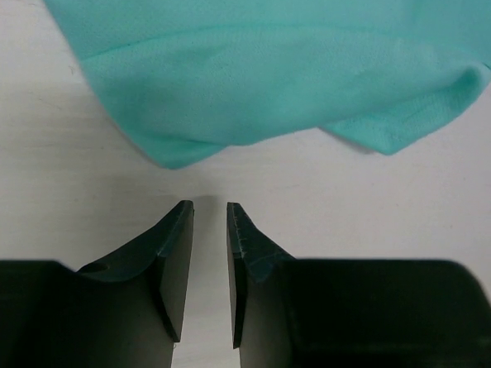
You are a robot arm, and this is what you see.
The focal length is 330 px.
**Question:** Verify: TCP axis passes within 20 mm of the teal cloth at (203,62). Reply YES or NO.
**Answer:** NO.

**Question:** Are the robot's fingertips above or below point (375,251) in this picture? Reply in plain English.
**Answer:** In the picture, the robot's fingertips are above point (375,251).

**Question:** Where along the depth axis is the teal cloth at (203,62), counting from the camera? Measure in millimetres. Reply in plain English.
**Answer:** The camera depth at the teal cloth at (203,62) is 134 mm.

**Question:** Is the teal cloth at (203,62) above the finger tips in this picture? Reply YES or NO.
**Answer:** YES.

